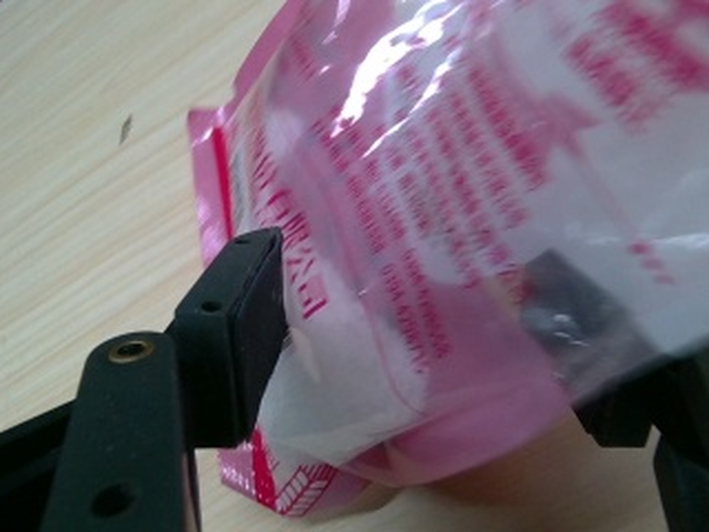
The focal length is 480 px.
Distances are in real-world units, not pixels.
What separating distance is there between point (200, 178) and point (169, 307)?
0.05 meters

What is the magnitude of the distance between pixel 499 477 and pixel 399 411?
0.165 ft

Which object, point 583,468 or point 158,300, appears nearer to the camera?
point 583,468

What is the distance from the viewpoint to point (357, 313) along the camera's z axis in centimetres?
8.7

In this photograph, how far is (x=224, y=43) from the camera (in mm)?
226

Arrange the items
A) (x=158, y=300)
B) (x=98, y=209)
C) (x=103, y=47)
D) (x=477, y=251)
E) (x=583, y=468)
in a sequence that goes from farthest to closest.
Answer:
(x=103, y=47)
(x=98, y=209)
(x=158, y=300)
(x=583, y=468)
(x=477, y=251)

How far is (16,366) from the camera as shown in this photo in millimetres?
193

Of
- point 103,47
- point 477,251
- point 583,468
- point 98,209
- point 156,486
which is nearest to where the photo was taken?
point 156,486

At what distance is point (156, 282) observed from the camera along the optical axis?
182mm

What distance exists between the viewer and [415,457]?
0.08m

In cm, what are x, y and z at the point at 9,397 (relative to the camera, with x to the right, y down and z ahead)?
(-13.2, 5.0, 18.8)

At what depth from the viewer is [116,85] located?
0.25 meters

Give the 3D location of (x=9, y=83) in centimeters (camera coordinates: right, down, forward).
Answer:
(-20.6, -10.9, 29.4)

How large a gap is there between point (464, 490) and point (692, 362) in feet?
0.23

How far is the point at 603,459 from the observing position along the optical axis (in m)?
0.11

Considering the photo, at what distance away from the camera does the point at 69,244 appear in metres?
0.21

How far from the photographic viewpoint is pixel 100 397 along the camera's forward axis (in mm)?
62

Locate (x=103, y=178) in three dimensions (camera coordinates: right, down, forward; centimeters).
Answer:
(-11.3, -3.9, 22.1)

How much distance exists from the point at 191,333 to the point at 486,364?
0.145 feet

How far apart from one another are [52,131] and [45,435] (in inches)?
9.35

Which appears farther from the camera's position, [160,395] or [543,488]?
[543,488]

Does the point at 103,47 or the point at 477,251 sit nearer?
the point at 477,251

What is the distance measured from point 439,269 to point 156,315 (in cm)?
13.2
